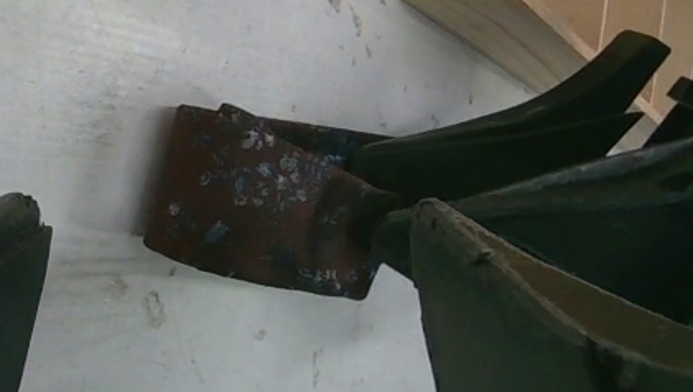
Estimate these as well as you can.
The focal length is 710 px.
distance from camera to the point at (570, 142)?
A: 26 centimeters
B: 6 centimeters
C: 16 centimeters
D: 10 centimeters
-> A
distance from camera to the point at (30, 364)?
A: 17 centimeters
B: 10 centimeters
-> A
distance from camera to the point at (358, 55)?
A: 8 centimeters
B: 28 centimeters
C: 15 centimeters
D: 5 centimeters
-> B
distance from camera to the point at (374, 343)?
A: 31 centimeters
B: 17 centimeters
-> A
